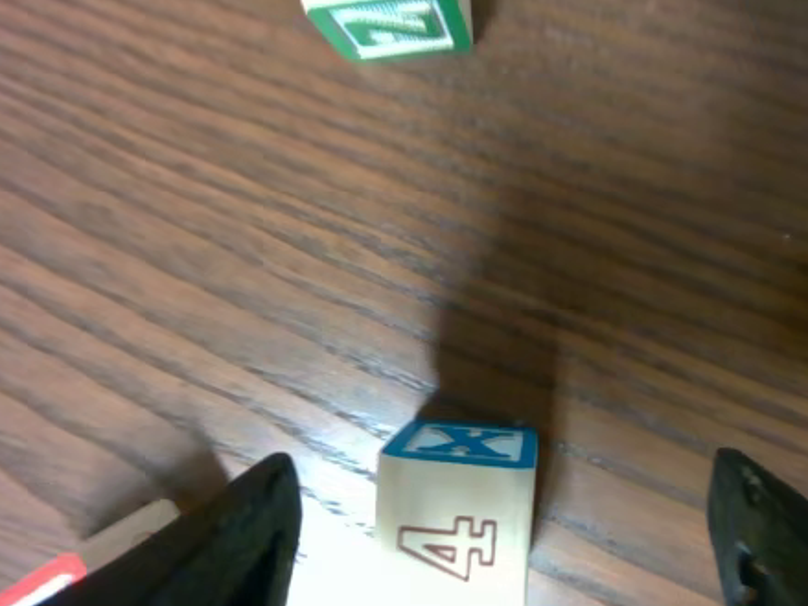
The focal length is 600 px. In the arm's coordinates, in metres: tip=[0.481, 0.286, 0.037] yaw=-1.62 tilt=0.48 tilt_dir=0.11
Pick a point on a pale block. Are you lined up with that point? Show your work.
Pale block: pixel (455, 477)
Where the gripper would land: (499, 479)
Offset right in the image ≈ -0.008 m
Offset up in the image ≈ 0.001 m
Image right, in the arm's axes = (cos(yaw), sin(yaw)) = (cos(-1.62), sin(-1.62)) = (-0.049, -0.999)
Image up, in the arm's axes = (-sin(yaw), cos(yaw)) = (0.999, -0.049)
Move = offset right × image right + offset up × image up = -0.008 × (-0.049, -0.999) + 0.001 × (0.999, -0.049) = (0.001, 0.008) m
Target = tip + move = (0.481, 0.286) + (0.001, 0.008) = (0.482, 0.294) m
Distance to move = √(0.001² + 0.008²) = 0.008 m
Lined up (within 0.02 m)? 0.008 < 0.02, so yes
